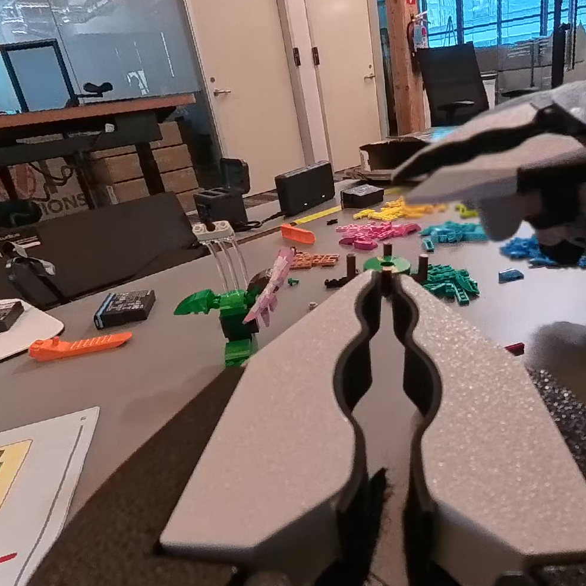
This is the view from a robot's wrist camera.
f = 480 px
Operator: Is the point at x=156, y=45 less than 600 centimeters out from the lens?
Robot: yes
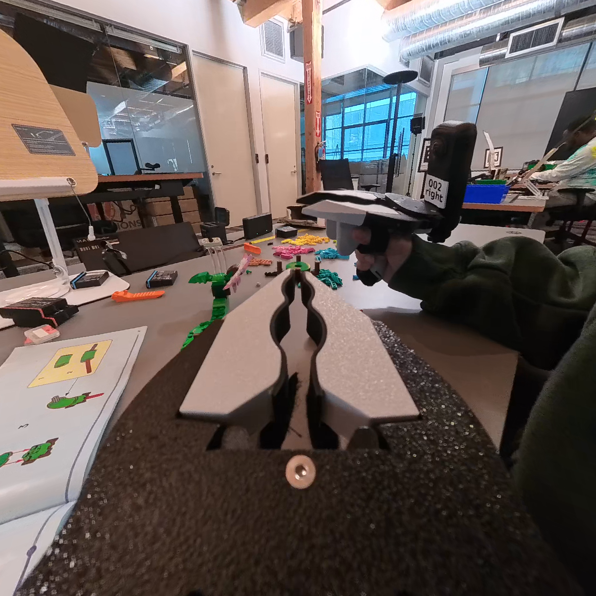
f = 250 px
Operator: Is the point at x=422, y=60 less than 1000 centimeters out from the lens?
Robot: yes
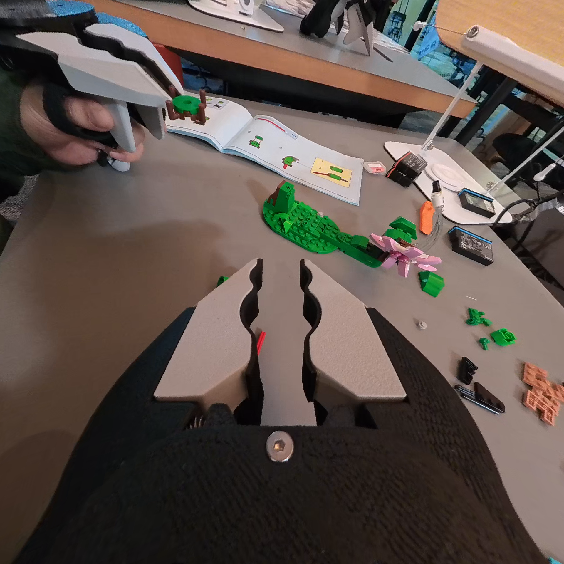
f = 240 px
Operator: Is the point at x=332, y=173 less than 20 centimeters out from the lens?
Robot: no
